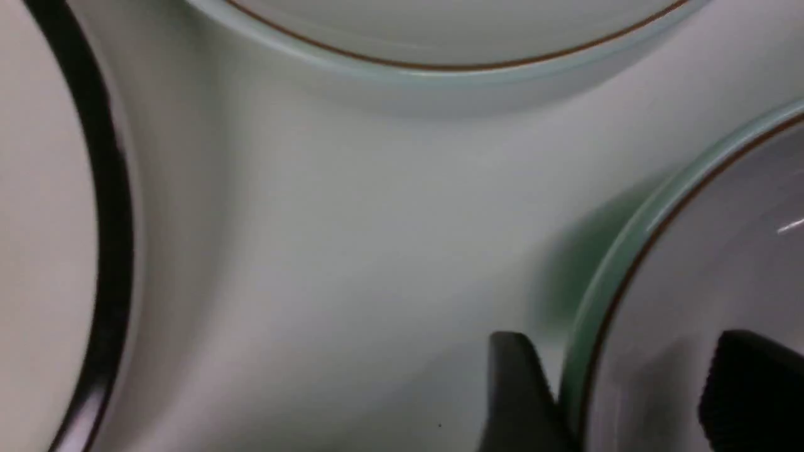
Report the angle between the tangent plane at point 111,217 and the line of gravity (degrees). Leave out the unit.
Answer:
78
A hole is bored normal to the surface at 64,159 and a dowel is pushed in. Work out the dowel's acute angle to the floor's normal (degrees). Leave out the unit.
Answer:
18
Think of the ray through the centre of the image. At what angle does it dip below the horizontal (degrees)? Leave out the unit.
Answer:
88
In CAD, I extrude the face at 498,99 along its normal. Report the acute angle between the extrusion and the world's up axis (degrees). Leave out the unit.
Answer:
0
